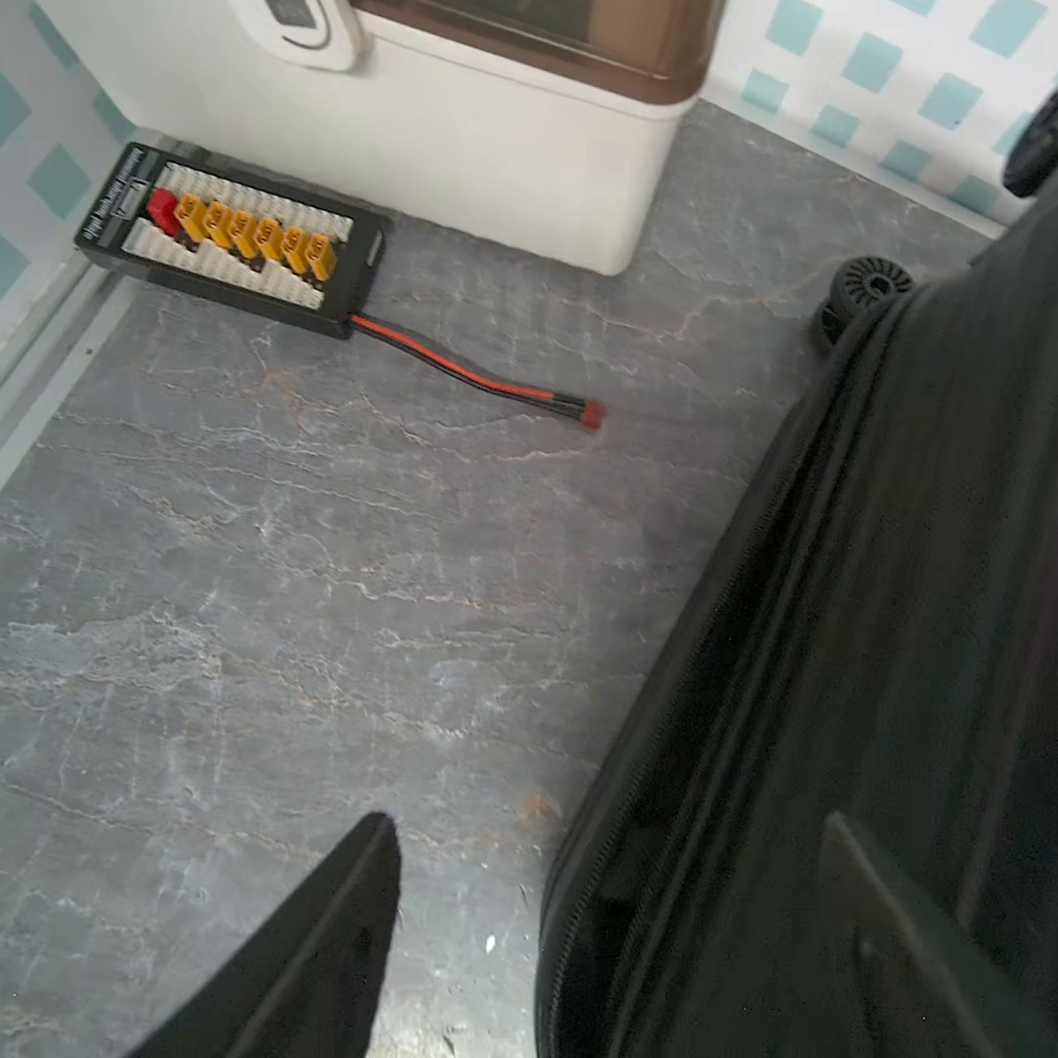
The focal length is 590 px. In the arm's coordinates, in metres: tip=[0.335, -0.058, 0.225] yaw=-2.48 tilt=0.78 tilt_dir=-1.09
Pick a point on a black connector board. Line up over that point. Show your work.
Black connector board: at (290, 248)
Spot straight below the gripper: (521, 754)
Gap right in the picture ≈ -0.136 m
Gap up in the picture ≈ 0.245 m
Picture right, in the arm's axes = (cos(yaw), sin(yaw)) = (cos(-2.48), sin(-2.48)) = (-0.789, -0.614)
Picture up, in the arm's axes = (-sin(yaw), cos(yaw)) = (0.614, -0.789)
Move = gap right × picture right + gap up × picture up = -0.136 × (-0.789, -0.614) + 0.245 × (0.614, -0.789) = (0.258, -0.110) m
Goal = tip + move = (0.335, -0.058) + (0.258, -0.110) = (0.593, -0.168) m
Length of the move = √(0.258² + (-0.110)²) = 0.280 m
Lined up to begin with (within 0.02 m)? 0.280 ≥ 0.02, so no
